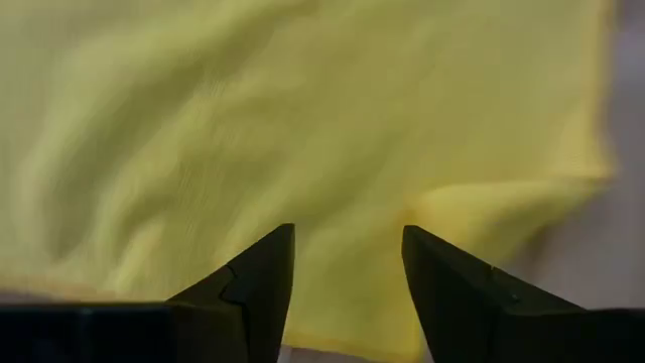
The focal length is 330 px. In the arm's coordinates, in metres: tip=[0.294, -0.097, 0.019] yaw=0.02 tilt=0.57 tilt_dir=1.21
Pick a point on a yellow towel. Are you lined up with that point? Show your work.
Yellow towel: at (212, 120)
Going straight down, the gripper lands at: (329, 241)
Error right in the picture ≈ -0.052 m
Error up in the picture ≈ 0.051 m
Picture right, in the arm's axes = (cos(yaw), sin(yaw)) = (cos(0.02), sin(0.02)) = (1.000, 0.020)
Picture up, in the arm's axes = (-sin(yaw), cos(yaw)) = (-0.020, 1.000)
Move = error right * picture right + error up * picture up = -0.052 * (1.000, 0.020) + 0.051 * (-0.020, 1.000) = (-0.053, 0.050) m
New position = tip + move = (0.294, -0.097) + (-0.053, 0.050) = (0.241, -0.047) m
Length of the move = sqrt((-0.053)^2 + 0.050^2) = 0.073 m
Lined up (within 0.02 m)? 0.073 >= 0.02, so no
